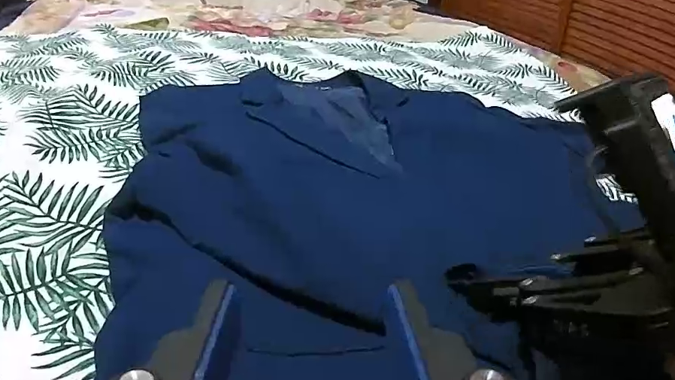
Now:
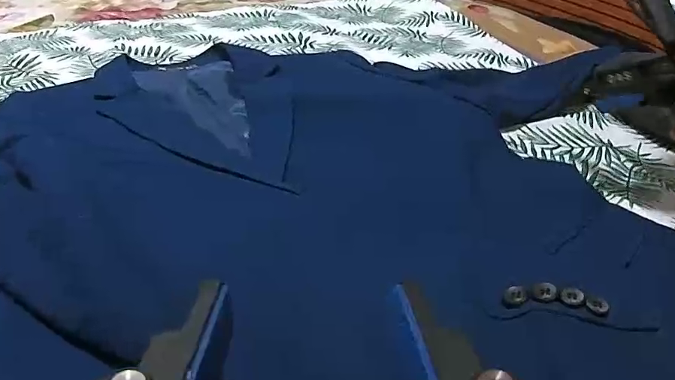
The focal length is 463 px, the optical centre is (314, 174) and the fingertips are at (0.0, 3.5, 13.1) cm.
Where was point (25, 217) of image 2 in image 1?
[219, 194]
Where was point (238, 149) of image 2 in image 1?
[389, 164]
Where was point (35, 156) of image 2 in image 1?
[222, 144]
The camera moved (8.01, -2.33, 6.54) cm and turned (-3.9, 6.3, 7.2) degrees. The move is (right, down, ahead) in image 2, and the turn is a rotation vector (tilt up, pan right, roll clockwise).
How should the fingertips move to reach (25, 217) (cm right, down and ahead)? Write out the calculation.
In image 1: (219, 194)
Lens distortion: too large to triangulate
Estimated depth ≈ 24.3 cm
Right of the camera ≈ -17.7 cm
Down from the camera ≈ 2.6 cm
Offset = (right, down, depth) − fingertips = (-17.7, 2.6, 24.3) − (0.0, 3.5, 13.1) = (-17.7, -0.9, 11.2) cm
Between the fingers? no
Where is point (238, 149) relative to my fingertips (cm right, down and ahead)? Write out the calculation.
In image 1: (389, 164)
Lens distortion: small
With the camera's turn undone = (389, 164) rotated by (3.9, -6.3, -7.2) degrees = (334, 127)
Parallax in x = 334 − 238 = 96 px
Pixels from centre = 334 − 314 = 20 px
Depth = (focal length × move right − pixels from centre × move ahead) / parallax = (463 × 8.01 − 20 × 6.54) / 96 = (3708.63 − 130.8) / 96 = 3577.83 / 96 = 37.3 cm
Right of the camera = (x − centre x) × depth / focal length = (238 − 314) × 37.3 / 463 = -6.1 cm
Down from the camera = (y − centre y) × depth / focal length = (149 − 174) × 37.3 / 463 = -2.0 cm
Offset = (right, down, depth) − fingertips = (-6.1, -2.0, 37.3) − (0.0, 3.5, 13.1) = (-6.1, -5.5, 24.2) cm
Between the fingers? no
